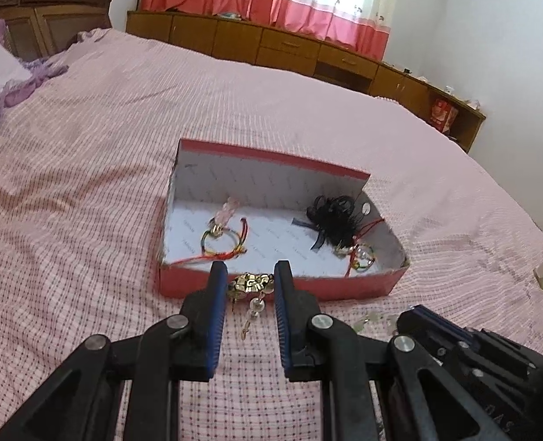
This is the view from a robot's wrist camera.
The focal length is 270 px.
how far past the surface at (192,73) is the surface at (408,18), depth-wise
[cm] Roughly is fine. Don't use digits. One hundred fifteen centimetres.
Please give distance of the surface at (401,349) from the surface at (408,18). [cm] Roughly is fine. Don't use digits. Three hundred nineteen centimetres.
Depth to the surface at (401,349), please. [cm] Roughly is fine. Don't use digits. Seven centimetres.
